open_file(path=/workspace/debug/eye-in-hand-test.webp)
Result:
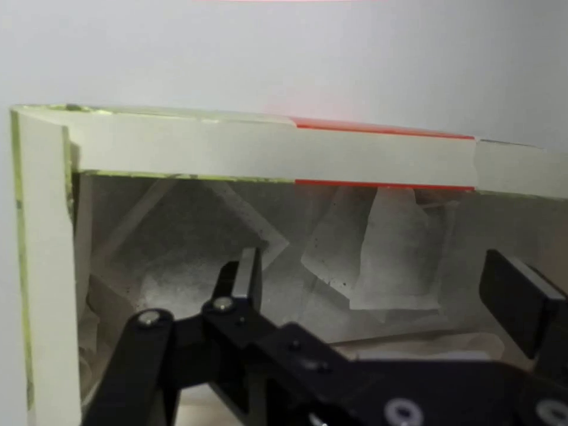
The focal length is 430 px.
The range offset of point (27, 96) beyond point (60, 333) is 9cm.
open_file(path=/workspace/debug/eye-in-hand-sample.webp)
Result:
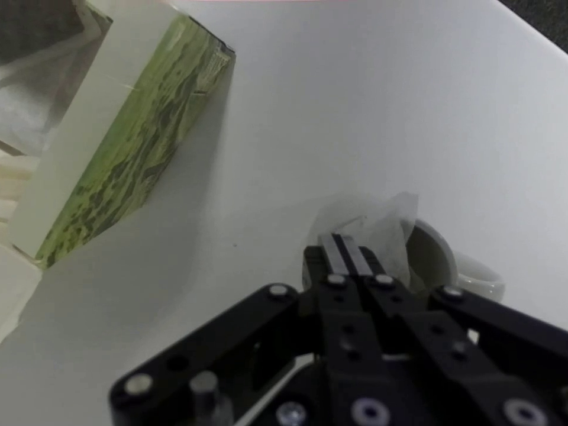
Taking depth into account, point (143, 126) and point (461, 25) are 21cm apart.
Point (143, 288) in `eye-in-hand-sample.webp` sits 34cm from the camera.
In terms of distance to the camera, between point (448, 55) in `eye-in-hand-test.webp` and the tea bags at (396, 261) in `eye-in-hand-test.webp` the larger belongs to point (448, 55) in `eye-in-hand-test.webp`.
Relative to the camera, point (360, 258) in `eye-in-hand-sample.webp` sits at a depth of 15cm.
